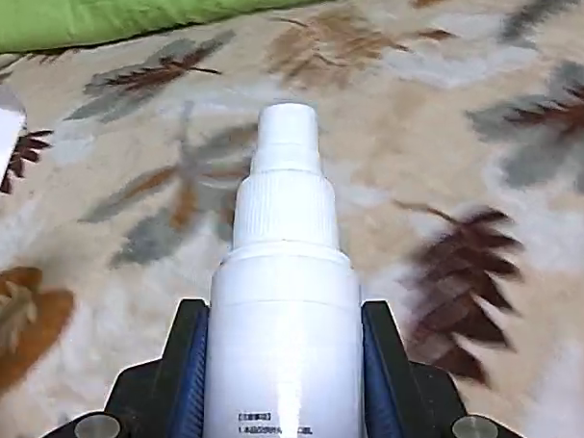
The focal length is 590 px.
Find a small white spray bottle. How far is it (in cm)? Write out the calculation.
Location: (285, 367)
Opposite edges: (208, 339), (361, 341)
Span in the image = √((361 − 208)² + (341 − 339)²) = 153 px
True span ≈ 2.9 cm
Distance from the camera = focal length × true span / span in the image = 590 × 2.9 / 153 = 11.2 cm
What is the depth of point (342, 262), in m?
0.117
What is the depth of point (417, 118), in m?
0.383
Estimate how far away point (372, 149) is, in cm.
36.7
